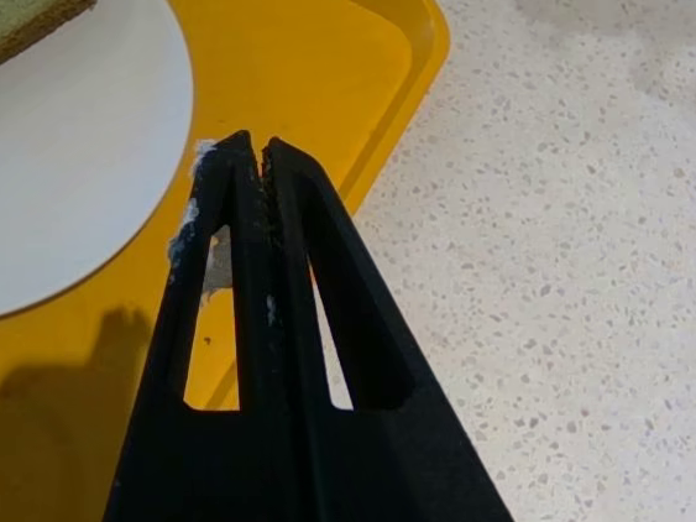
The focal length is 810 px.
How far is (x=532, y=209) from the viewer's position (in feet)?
1.213

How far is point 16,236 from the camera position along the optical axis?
315 mm

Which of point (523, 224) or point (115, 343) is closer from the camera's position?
point (115, 343)

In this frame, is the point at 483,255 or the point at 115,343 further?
the point at 483,255

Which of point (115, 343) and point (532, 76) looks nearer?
point (115, 343)

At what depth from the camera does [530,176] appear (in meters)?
0.375

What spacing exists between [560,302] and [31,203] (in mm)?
223

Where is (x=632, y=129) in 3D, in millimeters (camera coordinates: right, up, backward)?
(125, 60, -392)

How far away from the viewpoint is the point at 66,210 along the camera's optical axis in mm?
322

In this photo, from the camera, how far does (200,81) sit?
36.1 centimetres

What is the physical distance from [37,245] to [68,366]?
0.051 metres

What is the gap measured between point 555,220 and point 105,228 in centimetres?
19.2

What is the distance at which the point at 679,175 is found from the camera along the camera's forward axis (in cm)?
38.8

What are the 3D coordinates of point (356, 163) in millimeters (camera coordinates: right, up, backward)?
(3, 43, -358)

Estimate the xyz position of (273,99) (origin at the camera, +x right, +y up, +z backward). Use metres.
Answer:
(-0.034, 0.073, -0.364)

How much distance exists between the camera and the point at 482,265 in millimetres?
356

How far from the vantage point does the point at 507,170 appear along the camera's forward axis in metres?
0.374

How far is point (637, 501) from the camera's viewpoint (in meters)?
0.335

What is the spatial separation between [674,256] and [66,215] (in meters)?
0.256

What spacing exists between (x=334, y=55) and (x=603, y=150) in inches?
4.99

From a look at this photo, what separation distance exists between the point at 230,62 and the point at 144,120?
5.5 cm
